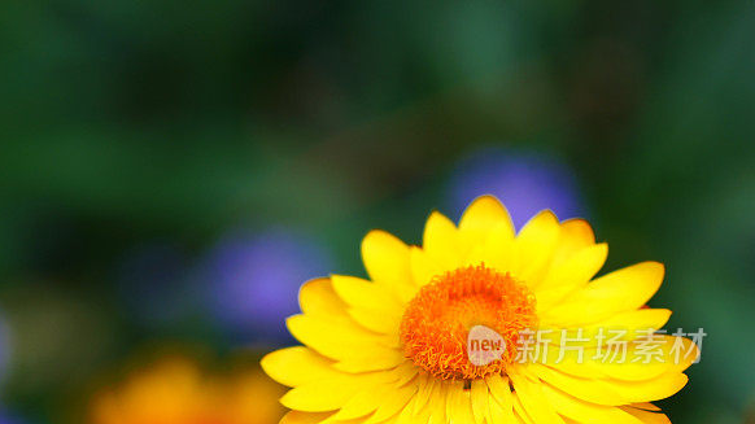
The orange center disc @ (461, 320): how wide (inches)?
It measures about 0.7 inches.
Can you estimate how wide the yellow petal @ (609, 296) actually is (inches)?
I'd estimate 0.2 inches.
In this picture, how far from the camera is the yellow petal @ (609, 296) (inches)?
I'd say 9.1 inches.
